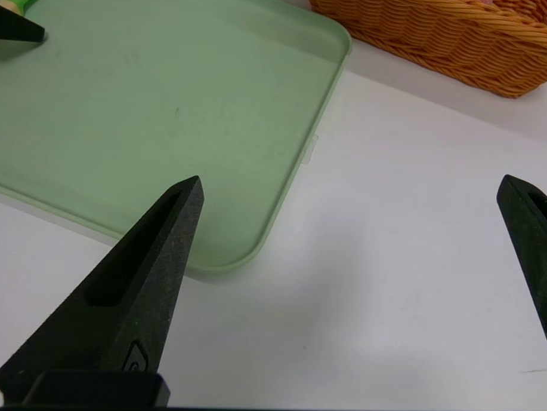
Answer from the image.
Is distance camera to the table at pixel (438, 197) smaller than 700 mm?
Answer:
yep
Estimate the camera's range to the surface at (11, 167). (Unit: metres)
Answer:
Around 0.285 m.
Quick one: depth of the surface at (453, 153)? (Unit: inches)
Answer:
It's 12.4 in away.
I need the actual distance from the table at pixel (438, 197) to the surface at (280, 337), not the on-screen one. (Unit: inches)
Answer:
It's about 6.4 in.
